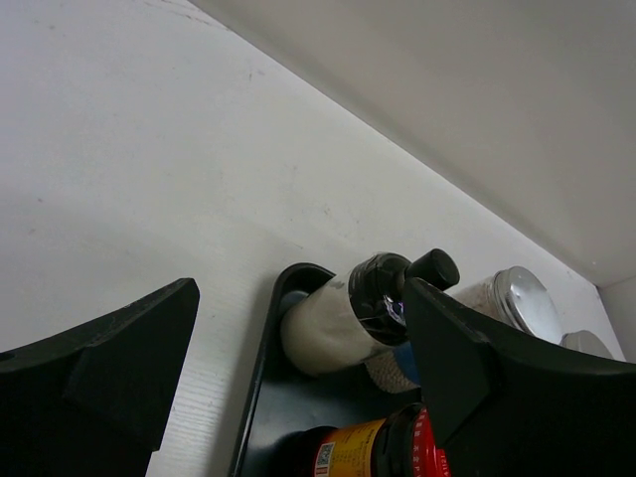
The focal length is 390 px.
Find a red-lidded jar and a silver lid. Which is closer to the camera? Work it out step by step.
Red-lidded jar: pixel (394, 446), depth ≈ 18.4 cm
Silver lid: pixel (522, 297), depth ≈ 25.3 cm
Compare the depths: 18.4 < 25.3
Closer: red-lidded jar
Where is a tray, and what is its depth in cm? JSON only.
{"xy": [288, 401], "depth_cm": 28.9}
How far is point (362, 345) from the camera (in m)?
0.256
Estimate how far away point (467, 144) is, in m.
0.602
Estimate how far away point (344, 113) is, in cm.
54.3
